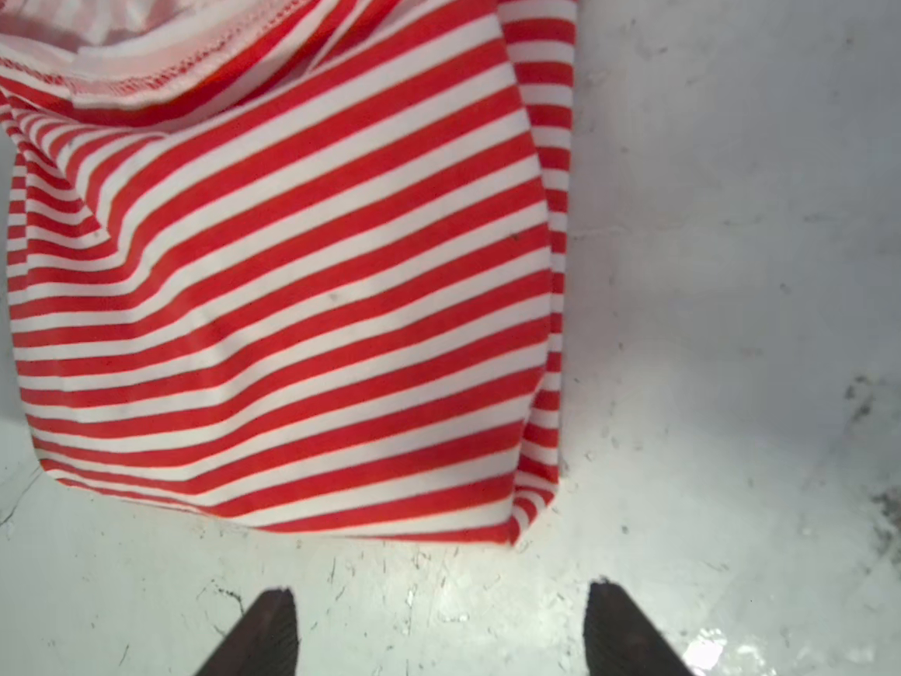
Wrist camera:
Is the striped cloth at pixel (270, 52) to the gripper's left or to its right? left
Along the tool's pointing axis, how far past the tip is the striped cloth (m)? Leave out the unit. 0.097
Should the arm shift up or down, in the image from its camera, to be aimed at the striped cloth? up
